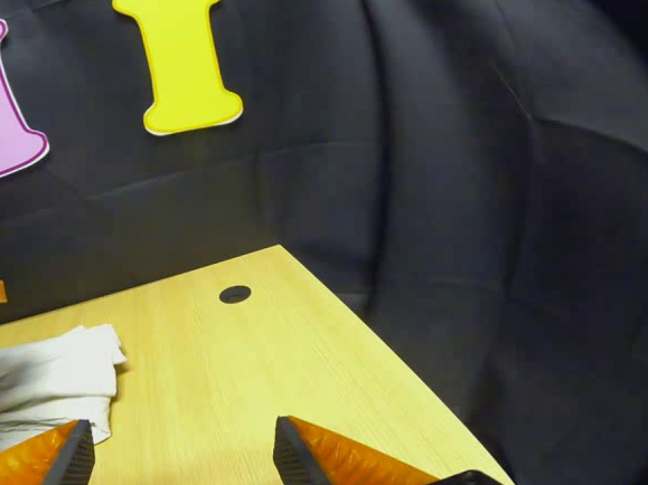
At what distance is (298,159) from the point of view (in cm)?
64.3

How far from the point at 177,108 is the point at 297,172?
0.25 meters

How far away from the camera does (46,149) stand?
15.73 inches

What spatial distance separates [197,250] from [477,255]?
520 mm

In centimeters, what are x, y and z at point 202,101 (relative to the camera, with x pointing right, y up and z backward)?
(-17.0, 25.5, -50.1)

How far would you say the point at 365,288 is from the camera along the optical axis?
76.7 cm

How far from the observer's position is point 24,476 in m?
0.06

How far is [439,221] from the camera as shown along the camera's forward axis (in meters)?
0.63

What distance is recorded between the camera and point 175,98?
47.7 centimetres

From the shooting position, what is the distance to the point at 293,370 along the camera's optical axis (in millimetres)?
408

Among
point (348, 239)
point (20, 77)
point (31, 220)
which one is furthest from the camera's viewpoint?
point (348, 239)

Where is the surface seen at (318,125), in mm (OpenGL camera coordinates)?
(4, 238, -630)

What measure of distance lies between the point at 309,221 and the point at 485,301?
0.39m

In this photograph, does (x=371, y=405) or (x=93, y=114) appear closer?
(x=371, y=405)

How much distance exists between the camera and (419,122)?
61.0 centimetres

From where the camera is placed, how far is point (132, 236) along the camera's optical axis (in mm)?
554

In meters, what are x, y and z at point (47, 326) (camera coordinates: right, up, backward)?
(-0.501, -0.179, -0.501)

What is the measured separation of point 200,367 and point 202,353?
1.13 inches

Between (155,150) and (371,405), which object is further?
(155,150)

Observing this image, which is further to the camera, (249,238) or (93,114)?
(249,238)

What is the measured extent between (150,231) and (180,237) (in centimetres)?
5.8

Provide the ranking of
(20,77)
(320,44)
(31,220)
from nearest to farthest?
(20,77), (31,220), (320,44)

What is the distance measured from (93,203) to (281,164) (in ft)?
1.10
